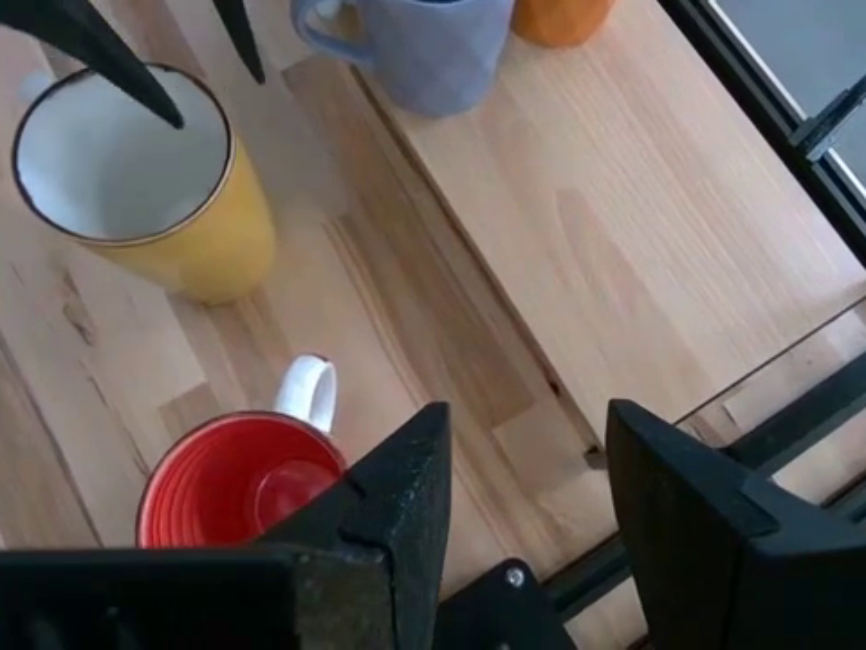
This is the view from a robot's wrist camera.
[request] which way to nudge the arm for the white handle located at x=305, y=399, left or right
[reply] left
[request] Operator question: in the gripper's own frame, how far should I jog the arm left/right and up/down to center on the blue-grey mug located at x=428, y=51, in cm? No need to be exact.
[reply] left by 4 cm, then up by 8 cm
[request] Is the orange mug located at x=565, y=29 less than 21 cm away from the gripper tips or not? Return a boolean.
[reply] false
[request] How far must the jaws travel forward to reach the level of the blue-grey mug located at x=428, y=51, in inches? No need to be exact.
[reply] 9 in
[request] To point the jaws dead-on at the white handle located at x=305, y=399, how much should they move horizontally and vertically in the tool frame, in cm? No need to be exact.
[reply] left by 9 cm, then down by 7 cm
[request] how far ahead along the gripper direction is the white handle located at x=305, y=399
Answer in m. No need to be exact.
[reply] 0.14 m
